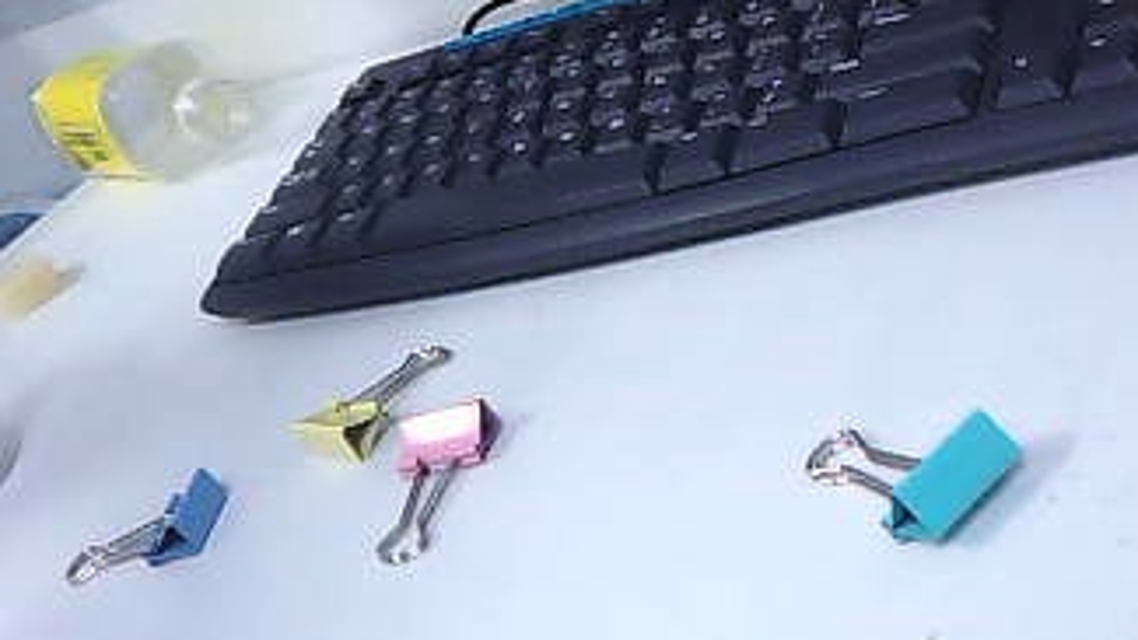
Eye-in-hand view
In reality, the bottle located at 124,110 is six centimetres wide.
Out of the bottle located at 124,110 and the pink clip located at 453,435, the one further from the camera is the bottle.
